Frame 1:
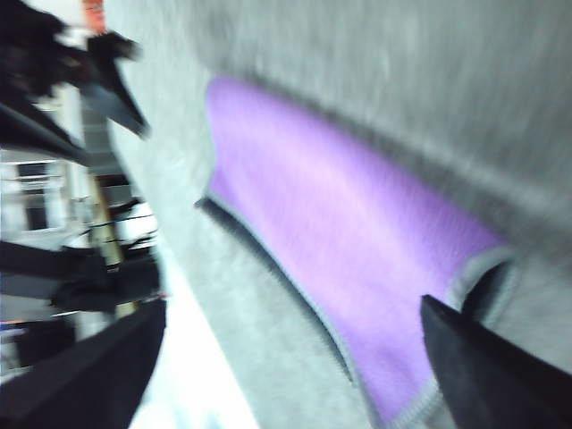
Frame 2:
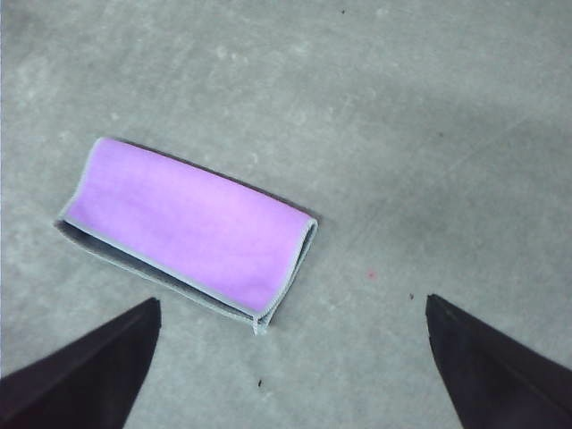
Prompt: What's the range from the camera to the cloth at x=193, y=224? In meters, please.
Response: 0.394 metres

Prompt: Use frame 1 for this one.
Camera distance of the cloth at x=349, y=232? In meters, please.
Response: 0.206 metres

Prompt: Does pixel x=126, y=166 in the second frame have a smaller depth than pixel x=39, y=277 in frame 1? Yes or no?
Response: yes

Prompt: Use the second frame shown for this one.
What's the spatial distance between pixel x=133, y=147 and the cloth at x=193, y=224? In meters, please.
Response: 0.106 metres

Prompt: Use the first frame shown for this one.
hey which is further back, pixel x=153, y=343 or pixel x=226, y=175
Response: pixel x=226, y=175

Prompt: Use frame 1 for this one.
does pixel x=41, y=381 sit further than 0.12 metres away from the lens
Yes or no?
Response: no

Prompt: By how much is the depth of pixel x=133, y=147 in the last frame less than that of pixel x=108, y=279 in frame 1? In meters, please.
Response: 0.169 metres

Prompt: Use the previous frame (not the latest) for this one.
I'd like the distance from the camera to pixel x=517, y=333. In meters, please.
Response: 0.145 metres

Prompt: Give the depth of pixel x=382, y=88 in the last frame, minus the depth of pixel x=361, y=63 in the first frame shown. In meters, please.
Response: 0.202 metres

